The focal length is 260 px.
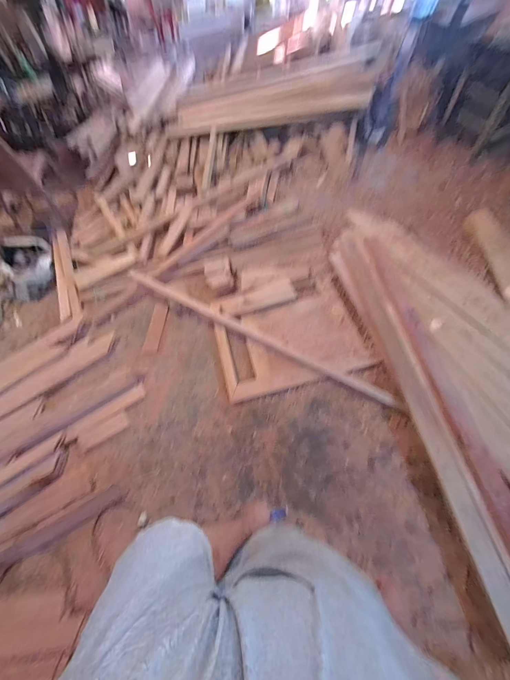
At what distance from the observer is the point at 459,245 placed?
76.76 inches

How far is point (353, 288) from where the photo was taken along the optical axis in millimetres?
1813

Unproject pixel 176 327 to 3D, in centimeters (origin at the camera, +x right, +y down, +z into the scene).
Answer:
(-55.1, -9.0, 183.6)

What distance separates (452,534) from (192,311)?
1836mm

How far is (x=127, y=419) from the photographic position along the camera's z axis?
1.543m

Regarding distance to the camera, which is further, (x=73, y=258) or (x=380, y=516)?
(x=73, y=258)

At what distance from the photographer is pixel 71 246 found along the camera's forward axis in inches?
88.74

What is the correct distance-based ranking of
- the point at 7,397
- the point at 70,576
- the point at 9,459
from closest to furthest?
the point at 70,576
the point at 9,459
the point at 7,397

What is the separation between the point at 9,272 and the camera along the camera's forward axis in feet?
6.849

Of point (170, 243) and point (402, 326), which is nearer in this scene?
point (402, 326)

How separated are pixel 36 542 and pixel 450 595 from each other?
185.9 cm

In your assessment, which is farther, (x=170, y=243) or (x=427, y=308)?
(x=170, y=243)

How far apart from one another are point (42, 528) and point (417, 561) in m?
1.758

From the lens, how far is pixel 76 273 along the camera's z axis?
2.121 meters

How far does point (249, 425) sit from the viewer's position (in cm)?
147.2

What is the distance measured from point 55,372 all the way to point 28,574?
3.359 ft

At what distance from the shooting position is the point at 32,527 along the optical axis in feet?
4.156

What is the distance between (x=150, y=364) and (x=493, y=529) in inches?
75.58

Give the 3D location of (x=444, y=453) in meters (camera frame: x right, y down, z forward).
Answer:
(0.927, 0.552, 1.280)

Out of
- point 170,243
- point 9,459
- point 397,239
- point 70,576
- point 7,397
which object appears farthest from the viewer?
point 170,243

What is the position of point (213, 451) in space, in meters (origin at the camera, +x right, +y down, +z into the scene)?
(-0.228, 0.609, 1.428)

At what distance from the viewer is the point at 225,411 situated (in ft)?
4.985

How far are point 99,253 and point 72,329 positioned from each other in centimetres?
76.7
